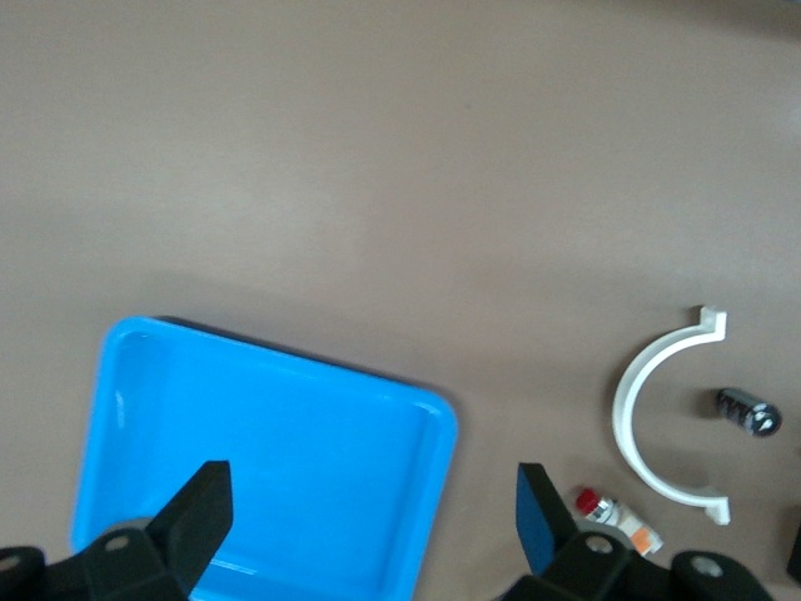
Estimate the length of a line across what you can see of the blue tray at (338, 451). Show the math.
Real span ≈ 33.2 cm
Edge pixels: (89, 436), (430, 526)
Span in the image = √((430 - 89)² + (526 - 436)²) = 353 px
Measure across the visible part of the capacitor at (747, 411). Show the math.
Real span ≈ 2.8 cm
Edge pixels: (740, 426), (755, 397)
Span in the image = √((755 - 740)² + (426 - 397)²) = 33 px
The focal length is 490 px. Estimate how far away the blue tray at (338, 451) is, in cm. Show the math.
Depth = focal length · real span / span in the image = 490 · 33.2 / 353 = 46.1 cm
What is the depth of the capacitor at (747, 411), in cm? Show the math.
Depth = focal length · real span / span in the image = 490 · 2.8 / 33 = 41.6 cm
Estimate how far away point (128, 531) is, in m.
0.109
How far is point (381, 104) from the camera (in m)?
0.434
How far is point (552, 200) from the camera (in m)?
0.436
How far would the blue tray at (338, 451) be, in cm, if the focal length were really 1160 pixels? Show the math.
Depth = focal length · real span / span in the image = 1160 · 33.2 / 353 = 109.1 cm
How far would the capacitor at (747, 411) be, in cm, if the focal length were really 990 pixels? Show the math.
Depth = focal length · real span / span in the image = 990 · 2.8 / 33 = 84.0 cm
